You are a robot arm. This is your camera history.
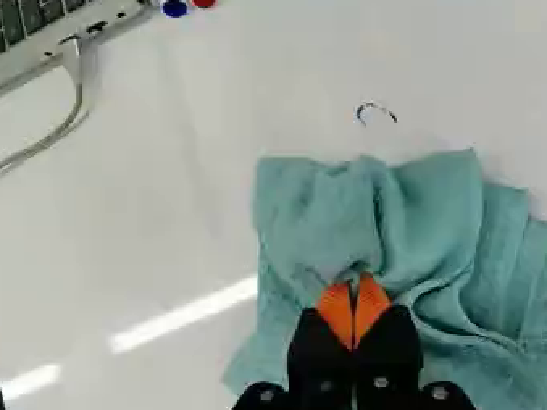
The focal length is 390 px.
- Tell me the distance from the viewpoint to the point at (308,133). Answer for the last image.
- 9.7 inches.
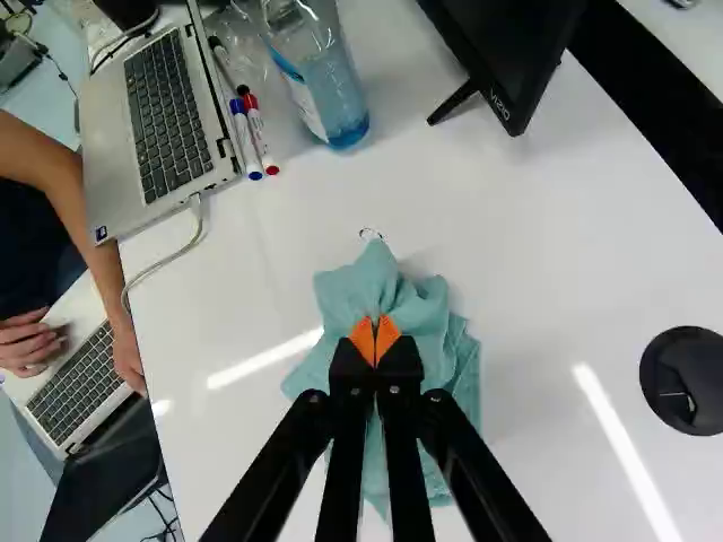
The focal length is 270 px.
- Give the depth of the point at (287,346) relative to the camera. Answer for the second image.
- 11.1 inches.
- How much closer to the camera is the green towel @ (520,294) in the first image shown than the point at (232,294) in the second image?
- 5.2 inches.
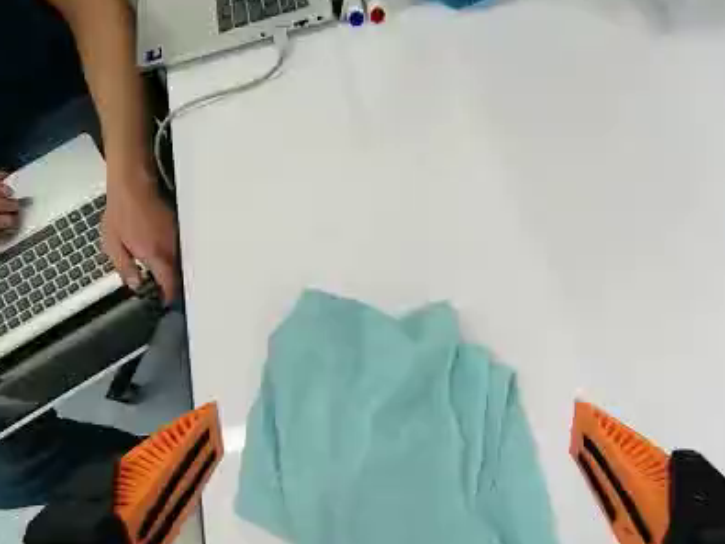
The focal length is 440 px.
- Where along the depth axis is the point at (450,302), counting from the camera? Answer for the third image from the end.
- 6.8 inches.
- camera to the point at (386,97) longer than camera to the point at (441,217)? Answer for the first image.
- Yes.
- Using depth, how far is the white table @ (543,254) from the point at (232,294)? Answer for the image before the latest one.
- 12.9 inches.
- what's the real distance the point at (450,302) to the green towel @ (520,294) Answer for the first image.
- 1.6 inches.
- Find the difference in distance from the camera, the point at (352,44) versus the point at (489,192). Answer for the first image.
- 2.3 inches.
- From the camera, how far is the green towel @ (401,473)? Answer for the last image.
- 9.2 inches.
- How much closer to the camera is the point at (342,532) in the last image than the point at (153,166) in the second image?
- 5.0 inches.
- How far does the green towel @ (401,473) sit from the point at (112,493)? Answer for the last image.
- 6.2 inches.
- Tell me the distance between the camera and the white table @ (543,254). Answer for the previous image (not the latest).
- 10.0 inches.
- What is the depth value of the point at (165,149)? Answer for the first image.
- 11.0 inches.
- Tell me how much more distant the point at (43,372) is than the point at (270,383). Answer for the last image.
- 8.9 inches.
